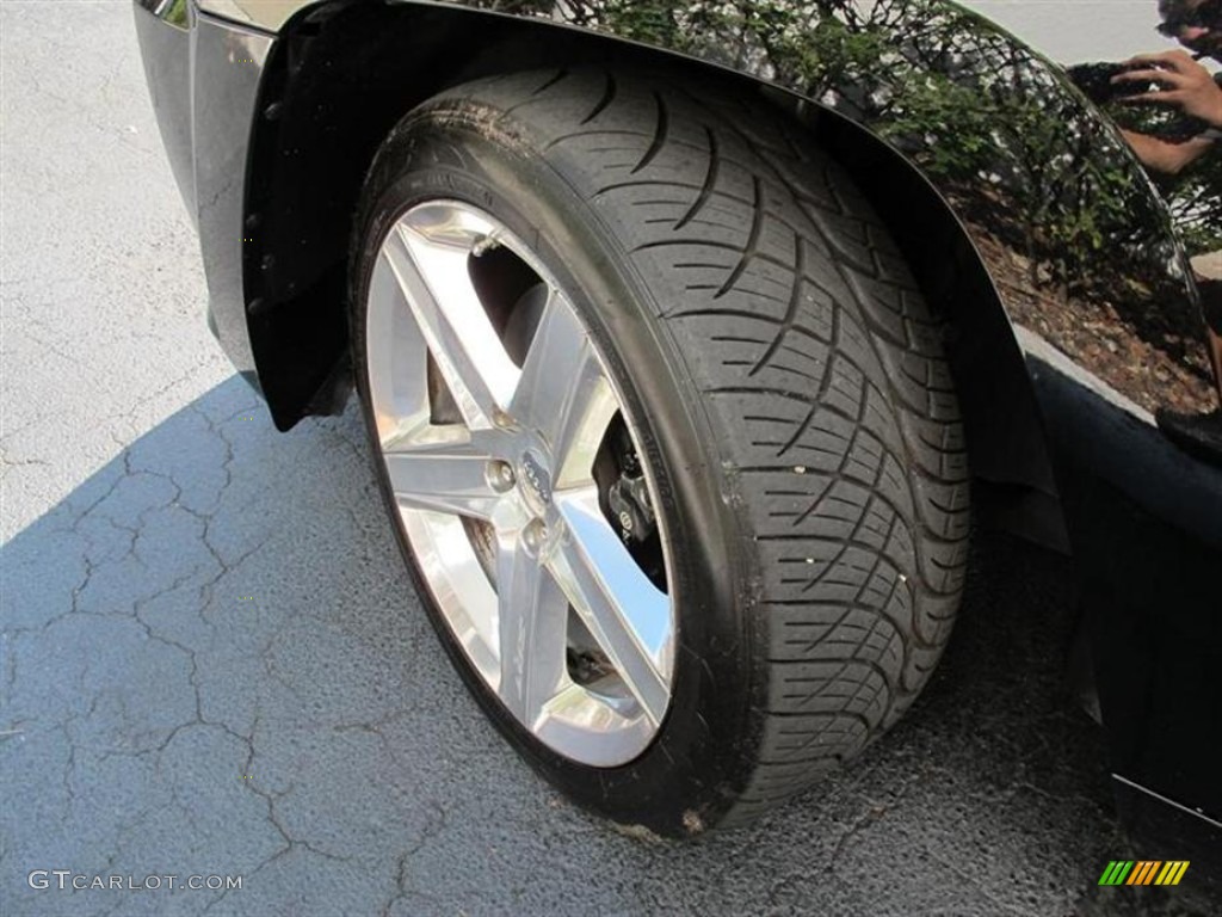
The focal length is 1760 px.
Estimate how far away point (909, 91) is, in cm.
141.3
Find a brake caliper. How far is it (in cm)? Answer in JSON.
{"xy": [631, 499], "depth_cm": 175.8}
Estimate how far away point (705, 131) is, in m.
1.586
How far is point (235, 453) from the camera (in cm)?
262.0
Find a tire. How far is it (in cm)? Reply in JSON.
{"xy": [707, 418], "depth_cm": 152.3}
